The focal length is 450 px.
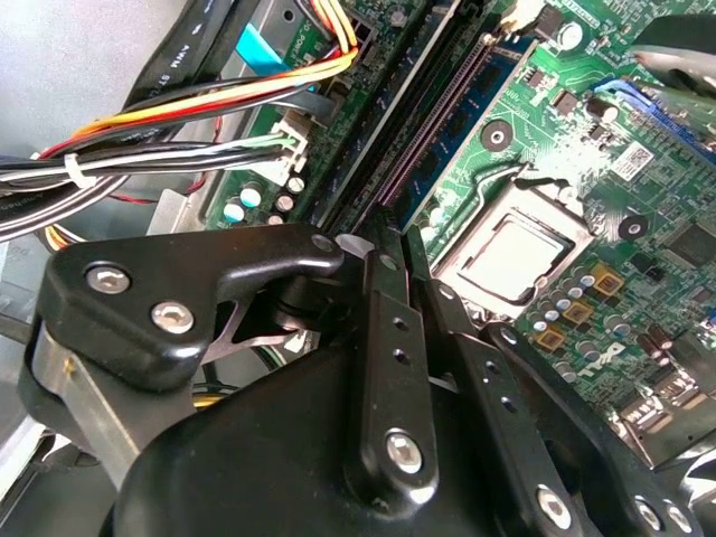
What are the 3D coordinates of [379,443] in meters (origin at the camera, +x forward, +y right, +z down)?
(0.066, 0.003, 0.027)

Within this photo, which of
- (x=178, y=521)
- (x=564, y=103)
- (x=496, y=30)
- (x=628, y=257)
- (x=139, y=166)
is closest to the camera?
(x=178, y=521)

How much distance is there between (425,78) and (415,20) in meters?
0.018

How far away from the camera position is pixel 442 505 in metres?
0.068

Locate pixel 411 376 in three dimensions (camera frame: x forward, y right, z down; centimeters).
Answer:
(8.4, 1.0, 2.1)

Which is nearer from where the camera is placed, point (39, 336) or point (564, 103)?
point (39, 336)

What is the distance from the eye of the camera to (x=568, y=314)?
0.651 feet

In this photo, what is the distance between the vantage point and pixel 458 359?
0.098 m

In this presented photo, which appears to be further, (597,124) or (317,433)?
(597,124)

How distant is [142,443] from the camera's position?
6.3 cm

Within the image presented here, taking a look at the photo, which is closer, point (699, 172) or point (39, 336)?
point (39, 336)

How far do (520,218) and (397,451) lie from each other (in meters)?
0.134

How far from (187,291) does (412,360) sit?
1.76 inches

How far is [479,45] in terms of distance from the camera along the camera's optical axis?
0.463 feet

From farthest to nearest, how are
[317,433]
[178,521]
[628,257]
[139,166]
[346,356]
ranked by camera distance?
[628,257] > [139,166] > [346,356] > [317,433] > [178,521]

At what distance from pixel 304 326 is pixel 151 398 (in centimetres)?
5.0

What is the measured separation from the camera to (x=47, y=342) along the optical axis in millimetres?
72

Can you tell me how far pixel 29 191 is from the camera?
11.7 cm

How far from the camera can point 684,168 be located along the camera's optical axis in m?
0.171

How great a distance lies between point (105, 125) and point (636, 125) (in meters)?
0.175

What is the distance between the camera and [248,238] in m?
0.105

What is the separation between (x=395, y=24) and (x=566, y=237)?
109mm

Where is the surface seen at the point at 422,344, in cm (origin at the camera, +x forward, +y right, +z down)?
(9.5, 1.4, 1.7)
